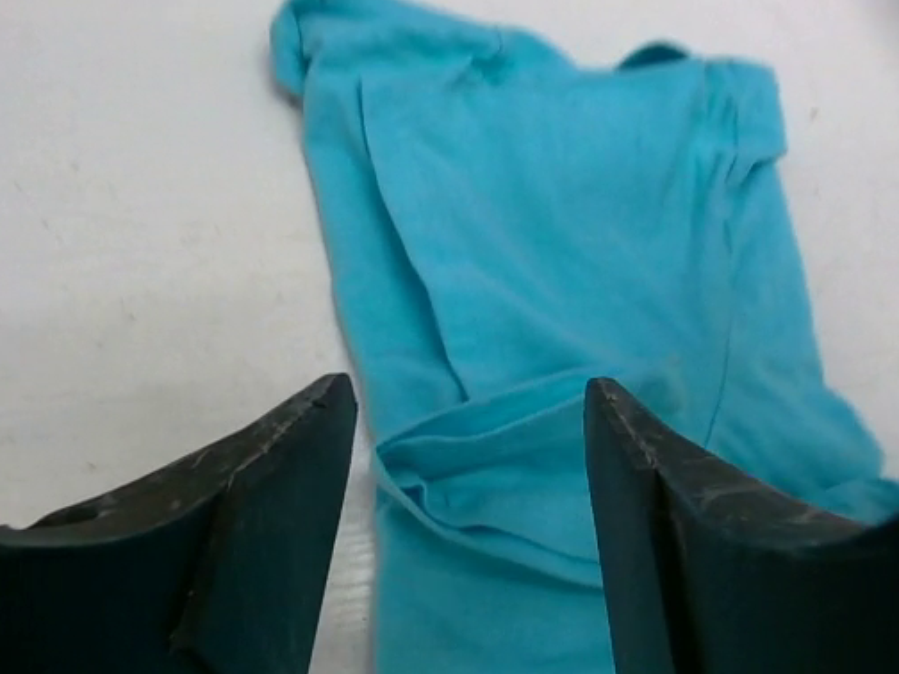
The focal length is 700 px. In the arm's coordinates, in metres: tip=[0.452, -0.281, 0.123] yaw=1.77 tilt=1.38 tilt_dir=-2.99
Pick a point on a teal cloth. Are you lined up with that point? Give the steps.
Teal cloth: pixel (546, 225)
Spot straight below the gripper: (410, 487)
Offset right in the image: about 0.050 m
Offset up in the image: about 0.111 m
Image right, in the arm's axes = (cos(yaw), sin(yaw)) = (cos(1.77), sin(1.77)) = (-0.198, 0.980)
Image up, in the arm's axes = (-sin(yaw), cos(yaw)) = (-0.980, -0.198)
Move = offset right * image right + offset up * image up = 0.050 * (-0.198, 0.980) + 0.111 * (-0.980, -0.198) = (-0.119, 0.027) m
New position = tip + move = (0.452, -0.281) + (-0.119, 0.027) = (0.333, -0.254) m
Length of the move = sqrt((-0.119)^2 + 0.027^2) = 0.122 m
Lined up (within 0.02 m)? 0.122 >= 0.02, so no
